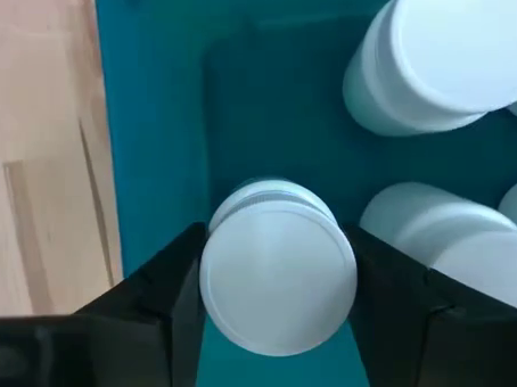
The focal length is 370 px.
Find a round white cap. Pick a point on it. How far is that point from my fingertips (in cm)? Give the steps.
Where the fingertips would meet: at (281, 242), depth ≈ 10.9 cm
Round white cap: at (278, 262), depth ≈ 8.4 cm
Forward = object depth − fingertip depth = 8.4 − 10.9 = -2.5 cm
Right of the fingertips ≈ -0.3 cm
Down from the fingertips ≈ 0.0 cm
Distance = √(forward² + right² + down²) = √((-2.5)² + (-0.3)² + 0.0²) = 2.5 cm
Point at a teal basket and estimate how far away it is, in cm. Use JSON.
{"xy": [228, 47], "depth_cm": 16.0}
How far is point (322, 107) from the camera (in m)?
0.157
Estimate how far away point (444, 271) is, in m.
0.089
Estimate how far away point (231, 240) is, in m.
0.085
